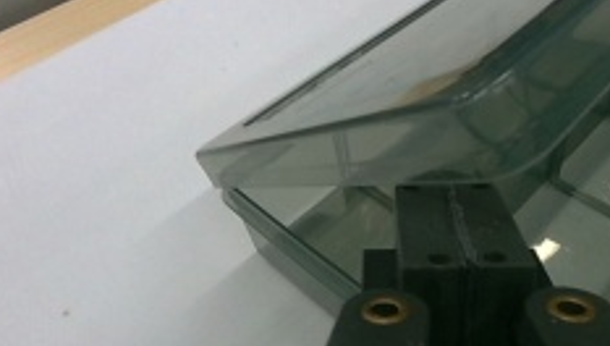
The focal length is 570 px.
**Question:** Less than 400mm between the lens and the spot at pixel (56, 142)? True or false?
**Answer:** true

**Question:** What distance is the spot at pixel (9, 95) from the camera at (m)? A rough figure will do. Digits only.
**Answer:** 0.31

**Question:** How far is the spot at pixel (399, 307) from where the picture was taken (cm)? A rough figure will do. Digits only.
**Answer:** 7

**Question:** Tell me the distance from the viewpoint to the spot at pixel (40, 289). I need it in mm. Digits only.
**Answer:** 219

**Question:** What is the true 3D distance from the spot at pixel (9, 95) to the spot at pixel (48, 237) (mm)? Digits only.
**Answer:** 109

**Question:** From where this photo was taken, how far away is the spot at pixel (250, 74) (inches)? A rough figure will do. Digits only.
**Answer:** 11

